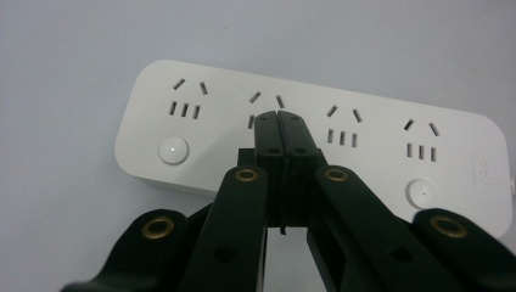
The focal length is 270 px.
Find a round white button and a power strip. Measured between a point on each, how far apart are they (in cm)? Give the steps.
Round white button: pixel (174, 146), depth ≈ 13.3 cm
Power strip: pixel (425, 151), depth ≈ 13.8 cm
Offset across the image ≈ 13.0 cm
Depth offset = 13.8 − 13.3 = 0.5 cm
Total distance = √(offset across the image² + depth offset²) = √(13.0² + 0.5²) = 13.0 cm
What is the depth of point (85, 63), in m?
0.181
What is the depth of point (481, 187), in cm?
13.4
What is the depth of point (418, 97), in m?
0.180
